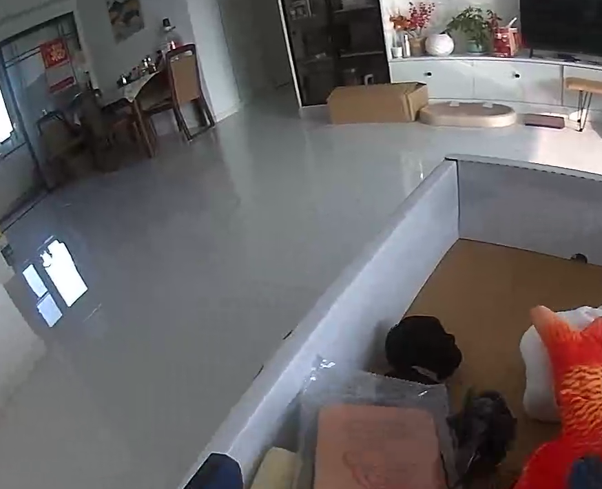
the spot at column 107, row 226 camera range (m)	2.7
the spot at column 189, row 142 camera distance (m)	3.7
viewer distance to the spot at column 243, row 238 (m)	1.9
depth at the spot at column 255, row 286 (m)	1.6
